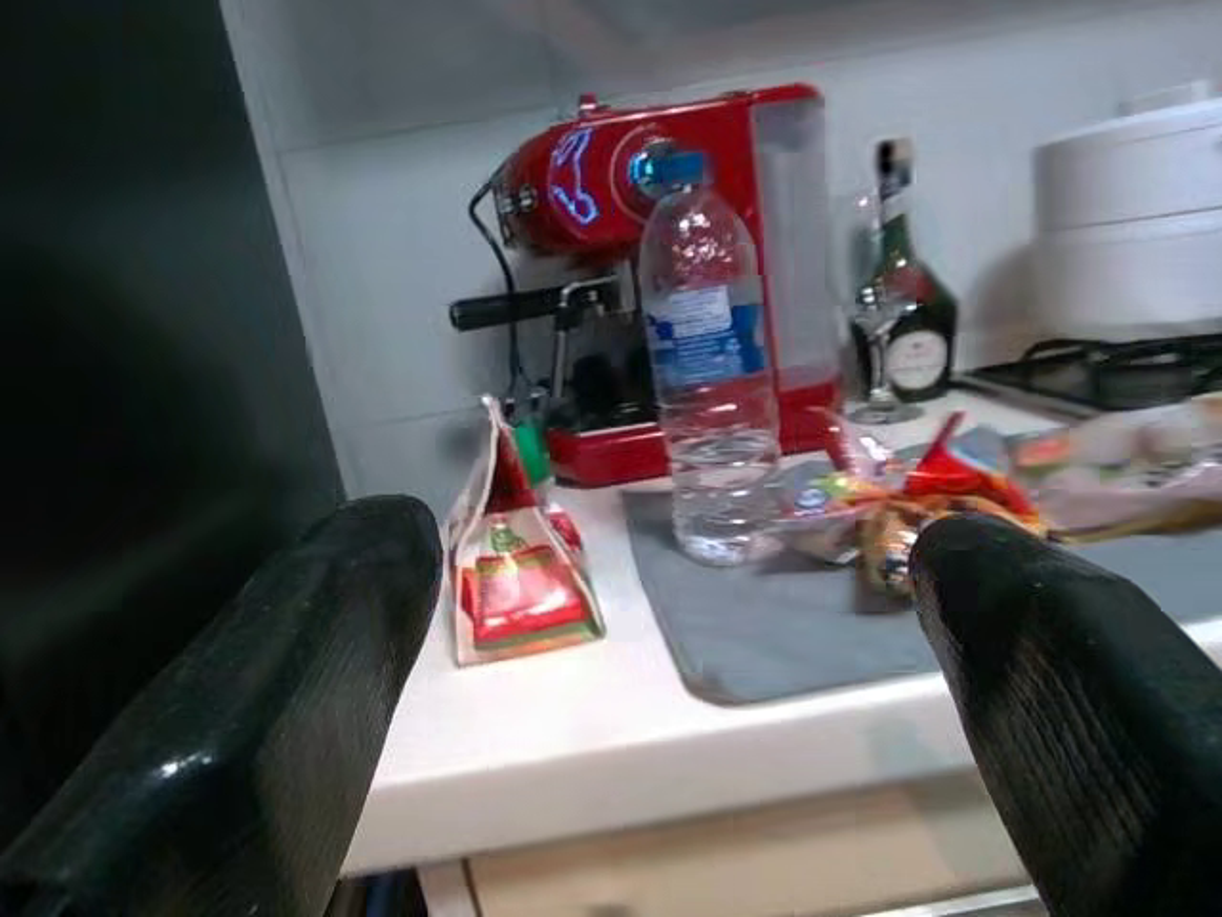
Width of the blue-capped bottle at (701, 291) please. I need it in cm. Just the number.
6

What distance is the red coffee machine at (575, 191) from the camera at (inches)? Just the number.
22

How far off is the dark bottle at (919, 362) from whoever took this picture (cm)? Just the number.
72

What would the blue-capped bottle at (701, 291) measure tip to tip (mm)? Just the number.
212

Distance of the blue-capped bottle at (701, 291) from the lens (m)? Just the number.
0.39

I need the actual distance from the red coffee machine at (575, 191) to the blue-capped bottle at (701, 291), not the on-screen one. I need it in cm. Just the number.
23

